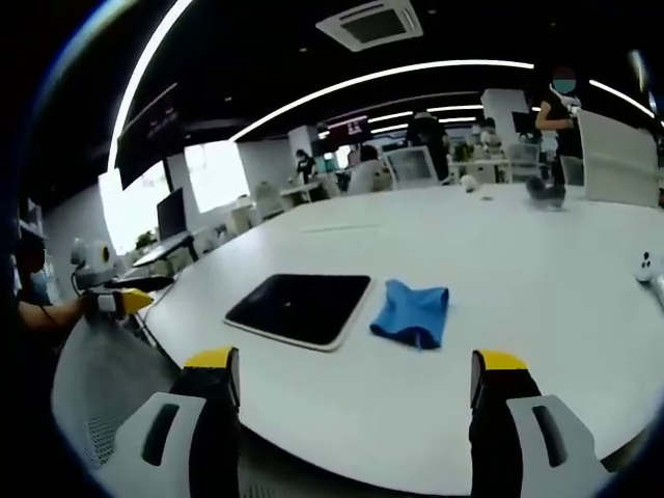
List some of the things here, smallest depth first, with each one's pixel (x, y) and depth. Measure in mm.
1. blue cloth: [417, 319], 223 mm
2. black tablet: [312, 311], 308 mm
3. black computer monitor: [171, 216], 867 mm
4. black laptop: [173, 232], 876 mm
5. gray mesh office chair: [410, 167], 1891 mm
6. gray mesh office chair: [267, 197], 3645 mm

